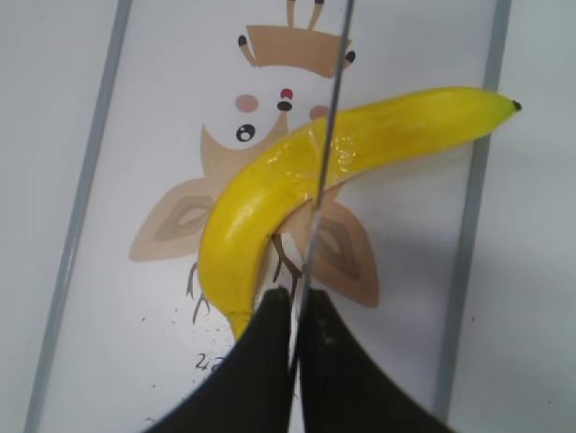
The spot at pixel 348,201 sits 253 millimeters from the camera.
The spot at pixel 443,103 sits 224 millimeters from the camera.
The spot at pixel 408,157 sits 231 millimeters from the camera.
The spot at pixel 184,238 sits 261 millimeters from the camera.
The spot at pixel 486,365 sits 250 millimeters from the camera.
